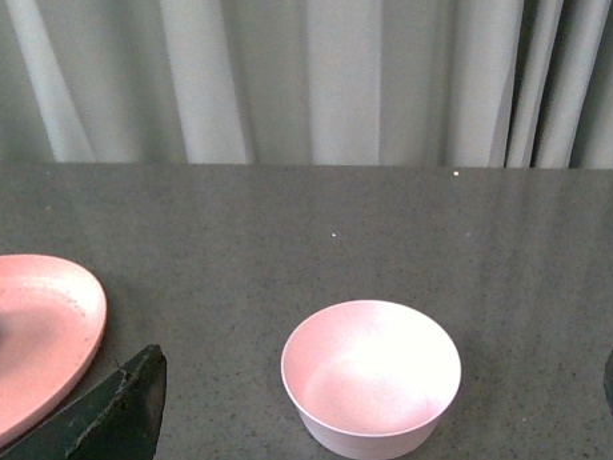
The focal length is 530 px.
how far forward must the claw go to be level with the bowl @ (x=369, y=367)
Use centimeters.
23.6 centimeters
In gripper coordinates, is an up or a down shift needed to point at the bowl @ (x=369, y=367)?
down
